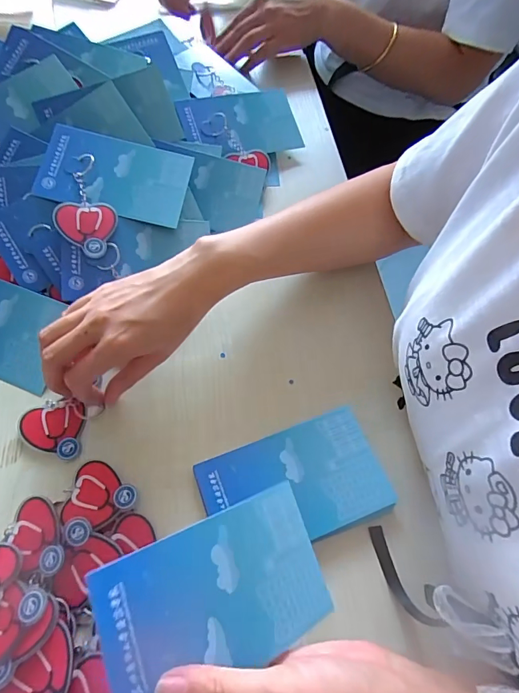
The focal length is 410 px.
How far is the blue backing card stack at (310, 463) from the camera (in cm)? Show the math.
Edges: (206, 515), (372, 449)
Actual span ~ 13.7 cm
Apparent span = sqrt((372 - 206)**2 + (515 - 449)**2) = 179 px
Depth = focal length * actual span / apparent span = 410 * 13.7 / 179 = 31.4 cm
